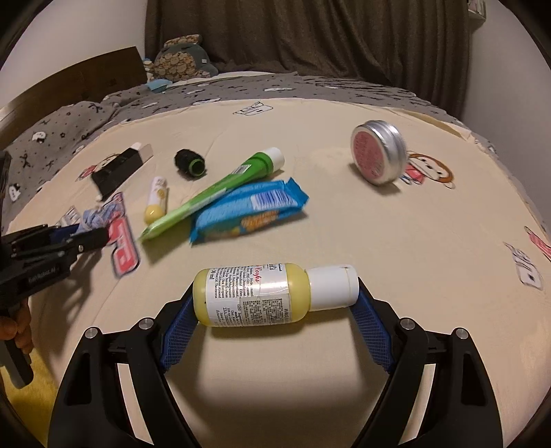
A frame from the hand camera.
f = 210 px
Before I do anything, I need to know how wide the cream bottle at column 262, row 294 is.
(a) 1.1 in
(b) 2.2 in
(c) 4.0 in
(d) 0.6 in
(a)
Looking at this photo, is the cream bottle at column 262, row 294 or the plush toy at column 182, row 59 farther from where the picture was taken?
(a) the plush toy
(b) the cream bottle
(a)
